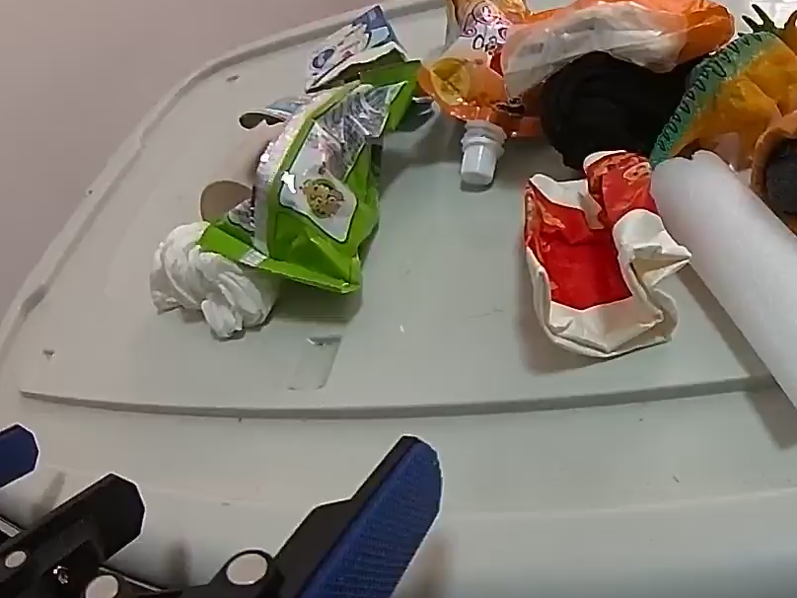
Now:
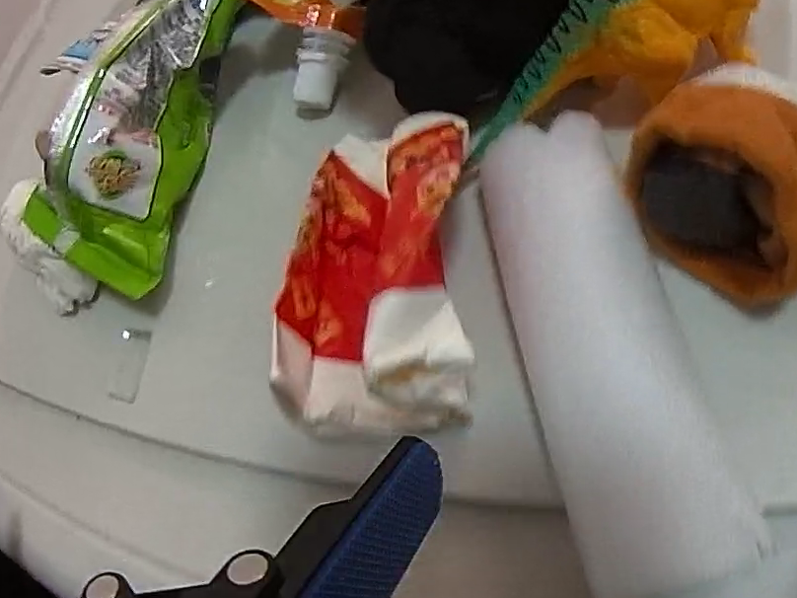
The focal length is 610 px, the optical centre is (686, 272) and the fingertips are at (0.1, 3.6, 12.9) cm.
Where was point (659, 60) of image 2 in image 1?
[754, 113]
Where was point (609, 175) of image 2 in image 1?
[738, 180]
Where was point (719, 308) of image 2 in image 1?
out of view
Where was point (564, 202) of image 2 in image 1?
[717, 194]
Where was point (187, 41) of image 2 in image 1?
[372, 120]
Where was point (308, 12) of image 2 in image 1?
[470, 109]
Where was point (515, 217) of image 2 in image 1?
[685, 206]
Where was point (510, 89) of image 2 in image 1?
[655, 141]
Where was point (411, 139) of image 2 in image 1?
[604, 158]
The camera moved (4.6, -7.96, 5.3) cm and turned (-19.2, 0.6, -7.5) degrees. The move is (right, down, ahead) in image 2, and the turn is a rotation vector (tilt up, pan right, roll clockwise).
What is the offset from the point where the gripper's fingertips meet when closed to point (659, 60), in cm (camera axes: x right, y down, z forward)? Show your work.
In image 1: (754, 113)
Lens distortion: small
Corrected for the turn = (754, 113) rotated by (19.2, -0.6, 7.5) degrees = (796, -123)
Parallax in y = -123 - 60 = -183 px
Pixels from centre = -123 - 272 = -395 px
Depth = (focal length × move down - pixels from centre × move ahead) / parallax = (610 × (-7.96) - (-395) × 5.3) / (-183) = (-4855.6 - (-2093.5)) / (-183) = -2762.1 / (-183) = 15.1 cm
Right of the camera ≈ -0.7 cm
Down from the camera ≈ -5.5 cm
Offset = (right, down, depth) - fingertips = (-0.7, -5.5, 15.1) - (0.1, 3.6, 12.9) = (-0.8, -9.1, 2.2) cm
Would closing now pinch that exact spot? no
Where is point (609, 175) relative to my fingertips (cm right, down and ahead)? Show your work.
In image 1: (738, 180)
Lens distortion: small
Corrected for the turn = (738, 180) rotated by (19.2, -0.6, 7.5) degrees = (765, -40)
Parallax in y = -40 - 175 = -215 px
Pixels from centre = -40 - 272 = -312 px
Depth = (focal length × move down - pixels from centre × move ahead) / parallax = (610 × (-7.96) - (-312) × 5.3) / (-215) = (-4855.6 - (-1653.6)) / (-215) = -3202 / (-215) = 14.9 cm
Right of the camera = (x - centre x) × depth / focal length = (609 - 686) × 14.9 / 610 = -1.9 cm
Down from the camera = (y - centre y) × depth / focal length = (175 - 272) × 14.9 / 610 = -2.4 cm
Offset = (right, down, depth) - fingertips = (-1.9, -2.4, 14.9) - (0.1, 3.6, 12.9) = (-2.0, -6.0, 2.0) cm
Would closing now pinch that exact spot? no
